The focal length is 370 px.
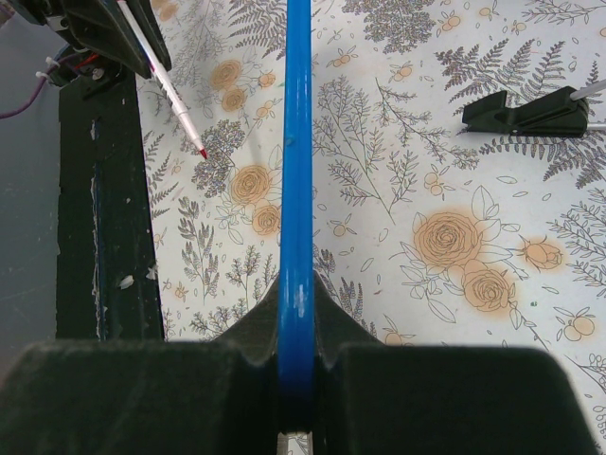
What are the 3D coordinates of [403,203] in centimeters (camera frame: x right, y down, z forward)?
(7.3, -2.1, 27.1)

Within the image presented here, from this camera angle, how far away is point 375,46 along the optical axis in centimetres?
33.3

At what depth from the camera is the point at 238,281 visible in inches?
11.79

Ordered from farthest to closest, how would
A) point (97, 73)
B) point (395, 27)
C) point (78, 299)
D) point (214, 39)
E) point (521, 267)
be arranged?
point (97, 73) → point (214, 39) → point (78, 299) → point (395, 27) → point (521, 267)

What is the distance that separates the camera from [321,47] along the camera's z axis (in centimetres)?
35.8

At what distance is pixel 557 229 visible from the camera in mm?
228

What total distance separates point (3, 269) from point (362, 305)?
417 mm

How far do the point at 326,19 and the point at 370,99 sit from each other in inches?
4.68

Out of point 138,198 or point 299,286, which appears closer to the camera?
point 299,286

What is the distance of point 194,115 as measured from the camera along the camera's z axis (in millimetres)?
391

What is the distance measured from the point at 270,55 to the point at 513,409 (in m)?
0.401

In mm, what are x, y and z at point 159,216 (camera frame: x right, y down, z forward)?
(-138, -15, 357)

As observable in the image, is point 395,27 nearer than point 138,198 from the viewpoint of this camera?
Yes

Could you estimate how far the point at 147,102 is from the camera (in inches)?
16.92

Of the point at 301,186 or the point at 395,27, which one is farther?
the point at 395,27

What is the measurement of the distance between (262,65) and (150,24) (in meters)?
0.136

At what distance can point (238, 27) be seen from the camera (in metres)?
0.417

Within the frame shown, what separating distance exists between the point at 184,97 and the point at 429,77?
259 mm

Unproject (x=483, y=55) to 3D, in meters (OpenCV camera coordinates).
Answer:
(0.142, -0.139, 0.290)

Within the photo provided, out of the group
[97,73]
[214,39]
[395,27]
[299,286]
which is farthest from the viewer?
[97,73]

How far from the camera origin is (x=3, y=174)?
494 mm

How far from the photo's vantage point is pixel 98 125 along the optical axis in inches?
17.75

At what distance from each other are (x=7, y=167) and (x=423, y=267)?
1.811ft
